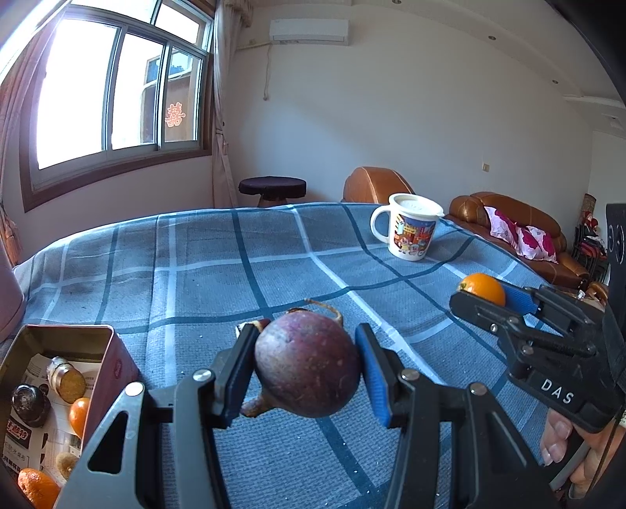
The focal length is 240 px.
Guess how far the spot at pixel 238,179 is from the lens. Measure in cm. Approx. 239.7 centimeters
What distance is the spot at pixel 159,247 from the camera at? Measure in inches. Approx. 12.1 inches
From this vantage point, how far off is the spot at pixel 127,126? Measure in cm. Approx. 101.0 centimeters
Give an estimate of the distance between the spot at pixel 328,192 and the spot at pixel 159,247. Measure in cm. Approx. 226.5 centimeters
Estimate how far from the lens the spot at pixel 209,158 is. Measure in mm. Approx. 1993 millimeters
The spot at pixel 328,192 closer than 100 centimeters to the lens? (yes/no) No
